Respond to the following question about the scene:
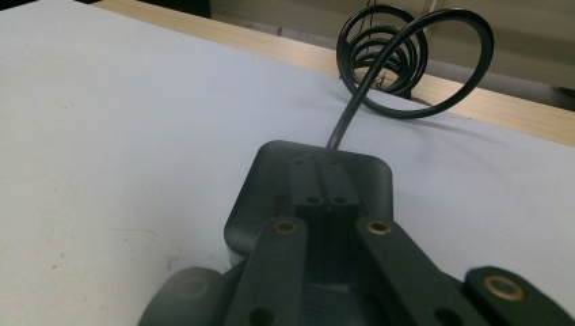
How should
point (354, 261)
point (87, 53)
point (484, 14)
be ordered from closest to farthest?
1. point (354, 261)
2. point (87, 53)
3. point (484, 14)

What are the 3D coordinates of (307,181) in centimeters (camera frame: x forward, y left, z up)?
(9.0, -0.6, -0.6)

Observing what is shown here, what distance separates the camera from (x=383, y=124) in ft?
0.79

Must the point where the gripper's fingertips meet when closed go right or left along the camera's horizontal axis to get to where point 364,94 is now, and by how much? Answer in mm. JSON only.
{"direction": "right", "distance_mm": 40}

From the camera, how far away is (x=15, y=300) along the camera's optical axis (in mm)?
139

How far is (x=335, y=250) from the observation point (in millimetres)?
78

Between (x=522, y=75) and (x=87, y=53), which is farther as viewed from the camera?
(x=522, y=75)

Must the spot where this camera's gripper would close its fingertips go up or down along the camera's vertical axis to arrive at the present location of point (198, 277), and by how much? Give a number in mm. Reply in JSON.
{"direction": "down", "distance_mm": 17}

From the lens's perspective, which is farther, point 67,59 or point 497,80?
point 497,80

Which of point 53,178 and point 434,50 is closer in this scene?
point 53,178

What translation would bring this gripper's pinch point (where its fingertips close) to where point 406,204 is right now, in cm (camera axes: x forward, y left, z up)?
(7.3, -6.6, -2.0)

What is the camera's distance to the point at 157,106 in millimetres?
252

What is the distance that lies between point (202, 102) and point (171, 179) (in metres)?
0.09

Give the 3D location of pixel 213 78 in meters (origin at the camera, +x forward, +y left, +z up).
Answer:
(0.285, 0.071, 0.082)

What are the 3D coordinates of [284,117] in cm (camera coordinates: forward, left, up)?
(24.4, 0.2, 3.7)

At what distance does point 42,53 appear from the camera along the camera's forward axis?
318 mm

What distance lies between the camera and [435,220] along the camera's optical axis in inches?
6.97

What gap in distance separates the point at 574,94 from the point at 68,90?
1583 mm

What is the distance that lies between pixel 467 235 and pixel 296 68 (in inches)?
8.47

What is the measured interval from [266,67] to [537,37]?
1229 mm

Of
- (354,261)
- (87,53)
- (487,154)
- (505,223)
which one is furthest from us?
(87,53)

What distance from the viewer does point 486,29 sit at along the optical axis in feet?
0.60

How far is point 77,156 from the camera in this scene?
0.21 meters

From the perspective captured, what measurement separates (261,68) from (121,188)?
17.8cm

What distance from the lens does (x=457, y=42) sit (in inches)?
45.57

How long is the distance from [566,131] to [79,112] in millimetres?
435

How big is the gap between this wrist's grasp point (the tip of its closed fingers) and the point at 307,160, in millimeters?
11
